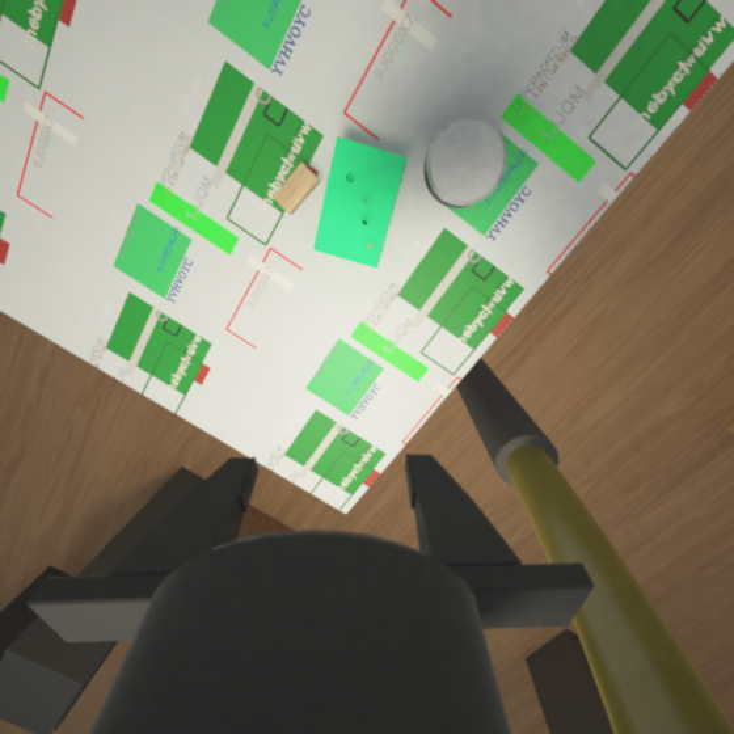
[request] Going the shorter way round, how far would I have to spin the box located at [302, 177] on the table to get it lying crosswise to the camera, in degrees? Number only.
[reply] 44
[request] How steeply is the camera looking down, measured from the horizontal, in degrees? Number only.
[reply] 70
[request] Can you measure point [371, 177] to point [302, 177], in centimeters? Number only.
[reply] 9
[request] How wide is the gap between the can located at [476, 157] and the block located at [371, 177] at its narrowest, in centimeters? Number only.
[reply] 2
